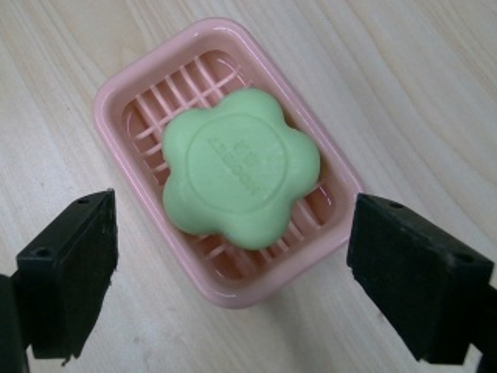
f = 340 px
What's the actual width across the pink rectangular plastic soap dish? Measure in metres. Roughly is fine.

Maybe 0.08 meters.

In the real world, how wide is the green flower-shaped soap? Measure in metres. Roughly is fine.

roughly 0.06 meters

between the pink rectangular plastic soap dish and the green flower-shaped soap which is further from camera

I'd go with the pink rectangular plastic soap dish.

